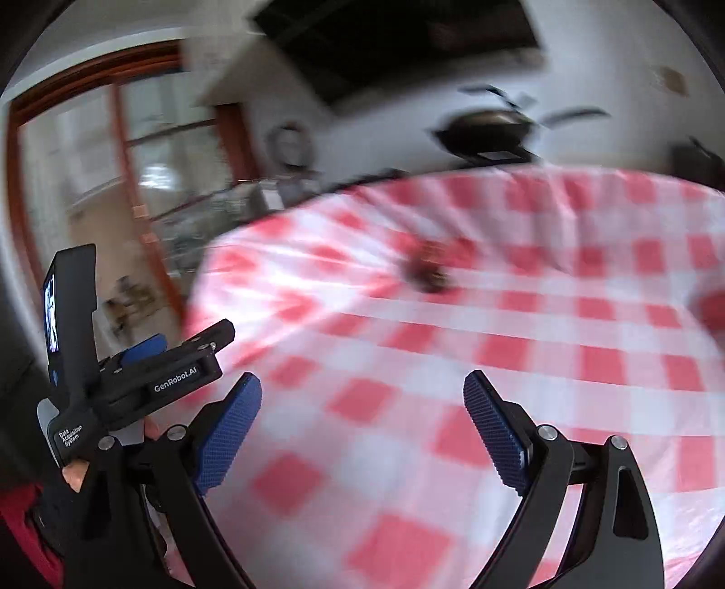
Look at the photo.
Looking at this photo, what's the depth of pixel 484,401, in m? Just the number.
0.089
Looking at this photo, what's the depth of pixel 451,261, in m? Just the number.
0.482
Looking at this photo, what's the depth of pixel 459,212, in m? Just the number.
0.433
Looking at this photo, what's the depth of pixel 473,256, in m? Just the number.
0.455
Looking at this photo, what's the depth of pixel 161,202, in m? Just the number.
1.232
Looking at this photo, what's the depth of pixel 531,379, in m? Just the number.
0.239
